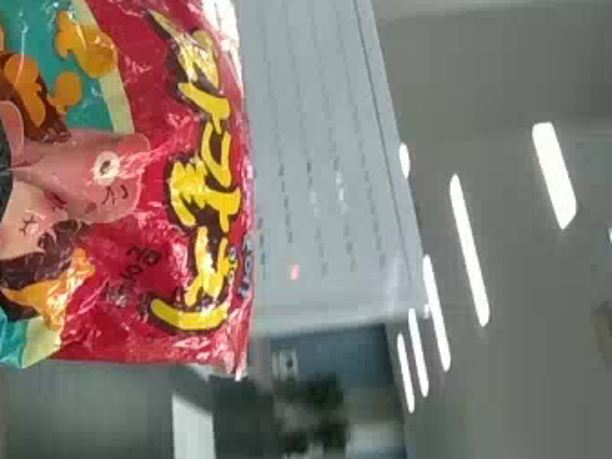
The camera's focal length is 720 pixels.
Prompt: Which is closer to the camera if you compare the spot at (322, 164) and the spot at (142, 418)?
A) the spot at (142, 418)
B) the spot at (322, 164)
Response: B)

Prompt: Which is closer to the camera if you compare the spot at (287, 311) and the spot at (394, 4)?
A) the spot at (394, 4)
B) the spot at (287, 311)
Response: B)

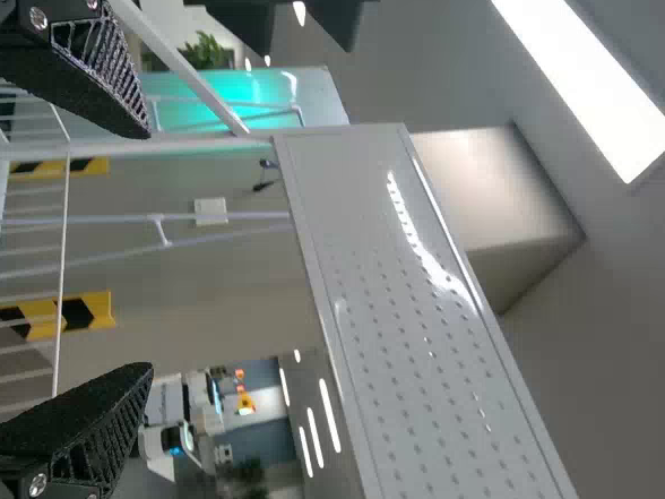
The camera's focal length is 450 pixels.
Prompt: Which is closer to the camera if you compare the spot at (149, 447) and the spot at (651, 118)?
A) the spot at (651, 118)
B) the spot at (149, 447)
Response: A)

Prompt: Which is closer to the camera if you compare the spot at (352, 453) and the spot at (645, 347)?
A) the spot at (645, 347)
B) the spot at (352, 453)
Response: B)

